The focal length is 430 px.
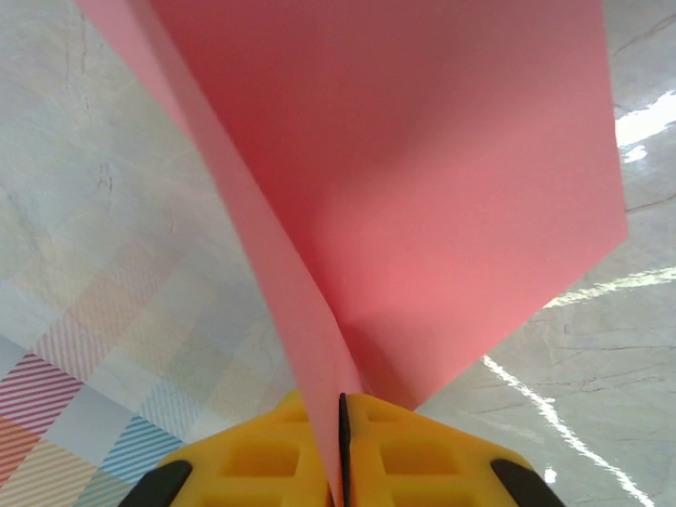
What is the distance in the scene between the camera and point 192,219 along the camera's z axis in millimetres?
158

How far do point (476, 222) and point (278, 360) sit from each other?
6.09 inches

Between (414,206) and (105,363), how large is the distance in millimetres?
411

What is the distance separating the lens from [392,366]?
0.165m

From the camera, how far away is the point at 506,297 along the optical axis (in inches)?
4.81

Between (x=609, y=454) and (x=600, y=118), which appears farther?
(x=609, y=454)

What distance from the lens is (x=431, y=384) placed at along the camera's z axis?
0.167m

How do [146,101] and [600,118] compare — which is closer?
[600,118]

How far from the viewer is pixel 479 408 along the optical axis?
18.4 cm

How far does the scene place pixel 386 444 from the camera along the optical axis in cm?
6.9

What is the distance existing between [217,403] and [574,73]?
35.4 cm

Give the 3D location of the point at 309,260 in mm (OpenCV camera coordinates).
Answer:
(-9, 2, 138)

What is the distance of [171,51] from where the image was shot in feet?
0.336

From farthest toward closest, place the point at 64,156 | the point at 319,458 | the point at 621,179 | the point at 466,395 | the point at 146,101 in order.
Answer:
the point at 466,395
the point at 64,156
the point at 146,101
the point at 621,179
the point at 319,458

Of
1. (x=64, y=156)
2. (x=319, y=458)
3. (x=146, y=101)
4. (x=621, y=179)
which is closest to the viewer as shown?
(x=319, y=458)

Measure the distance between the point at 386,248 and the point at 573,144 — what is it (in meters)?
0.055

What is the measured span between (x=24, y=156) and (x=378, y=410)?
17.7cm

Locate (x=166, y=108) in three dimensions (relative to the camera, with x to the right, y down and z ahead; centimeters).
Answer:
(-4.9, -4.1, 11.9)

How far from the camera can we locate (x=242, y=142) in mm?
113

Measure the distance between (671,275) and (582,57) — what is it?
5.8cm

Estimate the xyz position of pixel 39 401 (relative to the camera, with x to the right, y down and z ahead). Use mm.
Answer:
(-399, 198, 558)

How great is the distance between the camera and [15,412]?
540 mm

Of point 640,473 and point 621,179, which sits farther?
point 640,473
